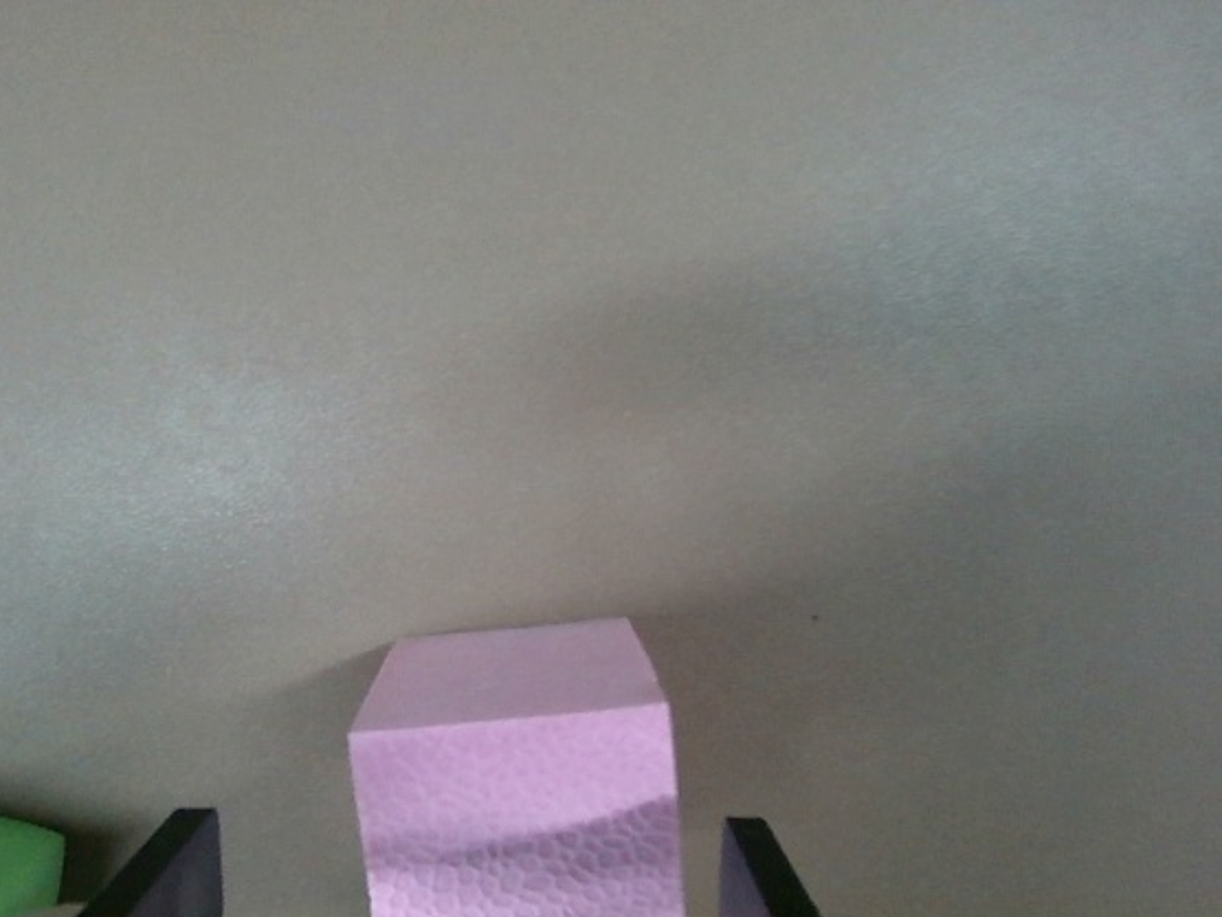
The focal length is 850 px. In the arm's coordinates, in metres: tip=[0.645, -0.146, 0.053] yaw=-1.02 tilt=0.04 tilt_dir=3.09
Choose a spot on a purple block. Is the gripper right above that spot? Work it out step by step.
Purple block: at (510, 753)
Where the gripper would land: (472, 859)
Error right in the picture ≈ 0.009 m
Error up in the picture ≈ 0.024 m
Picture right, in the arm's axes = (cos(yaw), sin(yaw)) = (cos(-1.02), sin(-1.02)) = (0.523, -0.852)
Picture up, in the arm's axes = (-sin(yaw), cos(yaw)) = (0.852, 0.523)
Move = error right × picture right + error up × picture up = 0.009 × (0.523, -0.852) + 0.024 × (0.852, 0.523) = (0.025, 0.005) m
Target = tip + move = (0.645, -0.146) + (0.025, 0.005) = (0.670, -0.141) m
Length of the move = √(0.025² + 0.005²) = 0.025 m
Lined up (within 0.02 m)? 0.025 ≥ 0.02, so no
